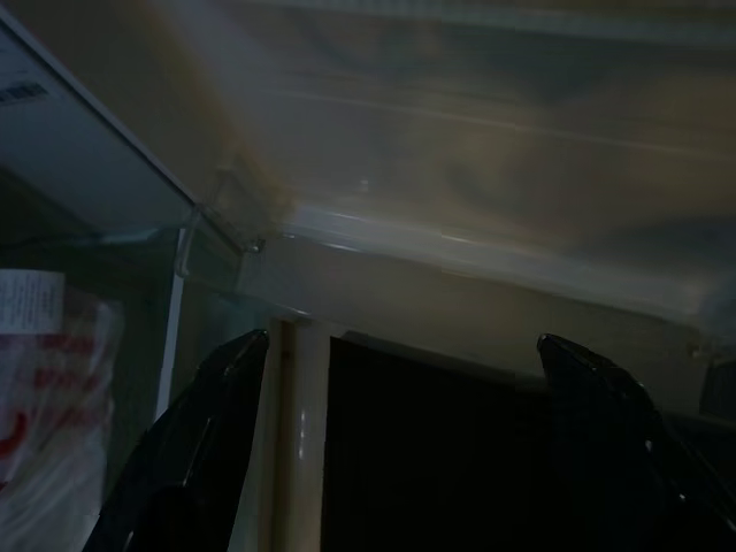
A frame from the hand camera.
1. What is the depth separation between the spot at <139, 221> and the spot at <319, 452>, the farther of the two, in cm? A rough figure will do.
Approximately 22 centimetres.
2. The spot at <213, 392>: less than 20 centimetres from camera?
Yes.
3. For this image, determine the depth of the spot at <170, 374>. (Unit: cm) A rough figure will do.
Approximately 46 centimetres.
